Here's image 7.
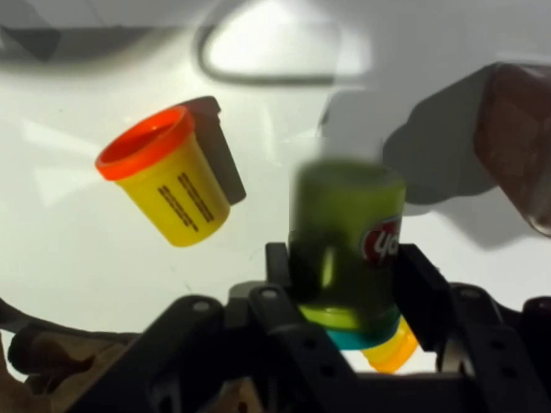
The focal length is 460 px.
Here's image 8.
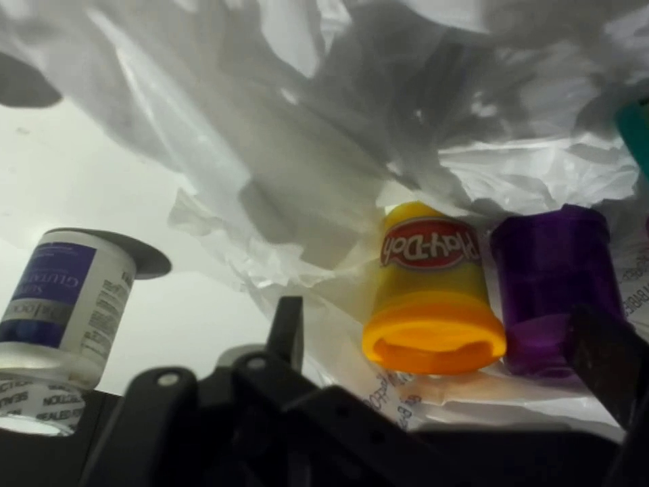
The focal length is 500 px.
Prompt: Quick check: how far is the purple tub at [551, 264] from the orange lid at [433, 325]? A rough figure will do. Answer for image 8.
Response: ~47 millimeters

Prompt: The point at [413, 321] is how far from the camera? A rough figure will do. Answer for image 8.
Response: Around 157 millimeters.

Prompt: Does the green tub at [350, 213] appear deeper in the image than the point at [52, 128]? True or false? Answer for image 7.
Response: False.

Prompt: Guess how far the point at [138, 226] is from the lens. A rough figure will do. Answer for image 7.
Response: 268 millimeters, roughly.

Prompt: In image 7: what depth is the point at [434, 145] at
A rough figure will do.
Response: Estimated at 226 millimeters.

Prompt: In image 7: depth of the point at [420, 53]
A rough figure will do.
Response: 207 millimeters or so.

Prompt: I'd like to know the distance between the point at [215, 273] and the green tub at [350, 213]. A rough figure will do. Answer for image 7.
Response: Approximately 147 millimeters.

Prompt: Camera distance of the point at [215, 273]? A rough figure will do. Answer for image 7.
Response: Estimated at 277 millimeters.

